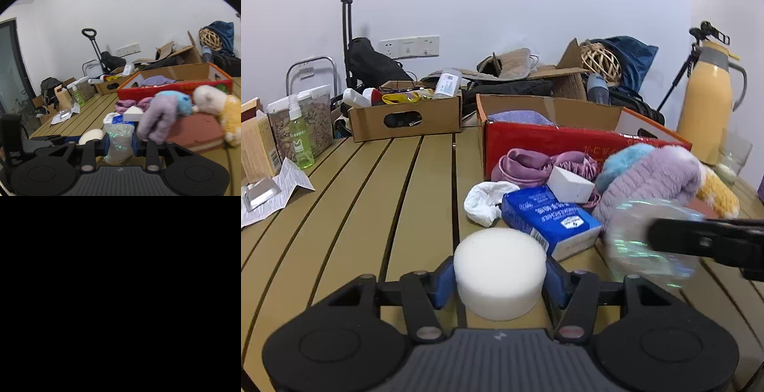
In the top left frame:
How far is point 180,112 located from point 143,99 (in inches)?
4.31

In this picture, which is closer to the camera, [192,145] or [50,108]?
[192,145]

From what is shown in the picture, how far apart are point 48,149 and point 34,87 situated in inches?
72.01

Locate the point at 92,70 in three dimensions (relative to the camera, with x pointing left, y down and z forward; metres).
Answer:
(0.340, -0.466, 1.255)

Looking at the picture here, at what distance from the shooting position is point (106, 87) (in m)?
0.565

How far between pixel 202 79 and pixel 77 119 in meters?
0.528

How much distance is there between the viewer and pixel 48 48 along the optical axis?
4.294ft

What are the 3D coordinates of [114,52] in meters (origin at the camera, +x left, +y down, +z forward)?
(0.068, -0.576, 1.047)

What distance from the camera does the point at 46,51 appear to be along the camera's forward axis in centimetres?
134.7

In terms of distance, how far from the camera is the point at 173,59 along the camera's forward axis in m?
0.446

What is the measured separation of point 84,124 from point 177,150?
1.080 feet

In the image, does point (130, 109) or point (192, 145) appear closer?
point (192, 145)

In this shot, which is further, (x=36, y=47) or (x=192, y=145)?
(x=36, y=47)

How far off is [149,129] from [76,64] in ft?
4.654

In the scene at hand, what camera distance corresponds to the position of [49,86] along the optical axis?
1.315 meters

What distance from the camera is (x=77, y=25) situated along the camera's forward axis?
38.68 inches

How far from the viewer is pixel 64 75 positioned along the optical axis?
57.74 inches

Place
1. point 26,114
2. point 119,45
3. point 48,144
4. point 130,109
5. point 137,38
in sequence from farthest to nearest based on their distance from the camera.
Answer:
point 26,114 → point 119,45 → point 137,38 → point 130,109 → point 48,144

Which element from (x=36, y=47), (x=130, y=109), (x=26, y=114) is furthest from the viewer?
(x=26, y=114)

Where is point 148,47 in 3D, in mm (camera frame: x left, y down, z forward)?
(-253, -566, 887)

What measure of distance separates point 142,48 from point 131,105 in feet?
2.836

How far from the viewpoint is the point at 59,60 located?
1363 mm

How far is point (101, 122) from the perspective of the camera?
33.6 centimetres
